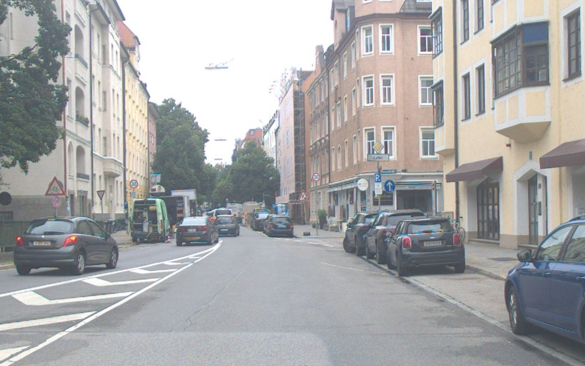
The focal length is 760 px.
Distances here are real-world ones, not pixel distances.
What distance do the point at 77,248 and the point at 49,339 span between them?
10.3 m

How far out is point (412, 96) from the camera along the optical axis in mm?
52206

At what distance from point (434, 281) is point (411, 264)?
1.41 m

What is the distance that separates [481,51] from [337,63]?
3410 centimetres

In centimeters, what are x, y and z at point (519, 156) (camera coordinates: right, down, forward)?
(795, -88, 2672)

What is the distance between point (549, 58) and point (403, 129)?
27.9 meters

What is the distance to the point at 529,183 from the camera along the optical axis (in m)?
26.9

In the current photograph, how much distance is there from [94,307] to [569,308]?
8.05 metres

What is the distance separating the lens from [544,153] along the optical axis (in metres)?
24.7

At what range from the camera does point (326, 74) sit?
233ft

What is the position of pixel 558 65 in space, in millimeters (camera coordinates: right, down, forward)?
(8158, -3434, 23505)

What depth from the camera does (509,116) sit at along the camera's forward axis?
2555 centimetres

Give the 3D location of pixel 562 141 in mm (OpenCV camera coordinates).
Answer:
(8285, -1200, 23433)

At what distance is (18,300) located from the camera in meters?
14.2

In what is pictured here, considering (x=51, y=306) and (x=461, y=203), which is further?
(x=461, y=203)

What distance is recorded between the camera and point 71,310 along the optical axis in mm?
12605

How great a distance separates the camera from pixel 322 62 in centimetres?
7632

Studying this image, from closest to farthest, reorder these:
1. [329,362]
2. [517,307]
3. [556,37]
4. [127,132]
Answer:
1. [329,362]
2. [517,307]
3. [556,37]
4. [127,132]

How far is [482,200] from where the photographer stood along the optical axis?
32.7 m

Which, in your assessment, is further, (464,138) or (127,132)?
(127,132)

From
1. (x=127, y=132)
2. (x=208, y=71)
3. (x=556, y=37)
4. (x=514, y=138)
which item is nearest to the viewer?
(x=556, y=37)

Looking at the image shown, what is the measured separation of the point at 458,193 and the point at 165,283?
19352mm

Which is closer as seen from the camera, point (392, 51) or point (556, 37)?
point (556, 37)
